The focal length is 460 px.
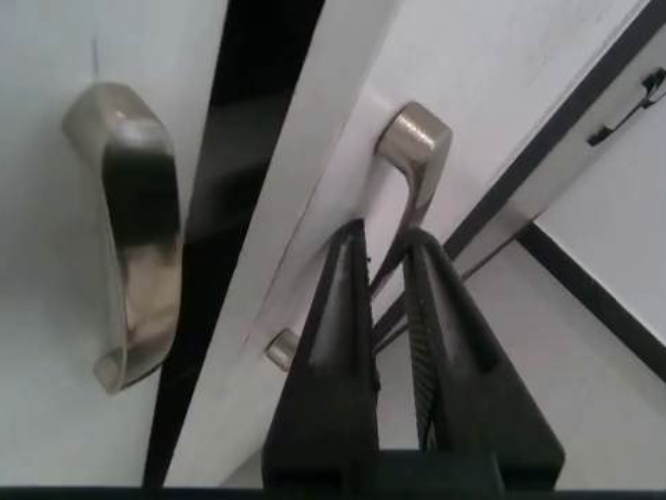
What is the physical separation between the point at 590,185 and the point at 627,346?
15.75 inches

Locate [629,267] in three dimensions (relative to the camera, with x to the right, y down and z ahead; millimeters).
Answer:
(653, 38, 974)

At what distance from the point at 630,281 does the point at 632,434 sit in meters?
0.33

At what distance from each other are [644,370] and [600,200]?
1.399ft

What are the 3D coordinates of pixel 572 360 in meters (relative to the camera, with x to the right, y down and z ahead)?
(0.545, 0.251, 1.010)

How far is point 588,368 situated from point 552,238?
31.2 cm

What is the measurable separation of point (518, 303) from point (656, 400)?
0.38 metres

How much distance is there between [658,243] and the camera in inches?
35.95

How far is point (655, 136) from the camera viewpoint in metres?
0.85

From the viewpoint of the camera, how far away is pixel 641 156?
87.7 cm

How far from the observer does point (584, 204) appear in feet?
3.26

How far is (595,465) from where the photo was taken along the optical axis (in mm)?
891

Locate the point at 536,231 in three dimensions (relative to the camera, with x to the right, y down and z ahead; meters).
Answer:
(0.502, -0.047, 1.104)

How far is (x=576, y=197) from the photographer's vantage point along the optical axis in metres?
1.00

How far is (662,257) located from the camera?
3.015ft

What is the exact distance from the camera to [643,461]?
915 mm

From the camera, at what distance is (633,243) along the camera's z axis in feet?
3.11

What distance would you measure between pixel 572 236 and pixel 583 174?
15.6 centimetres
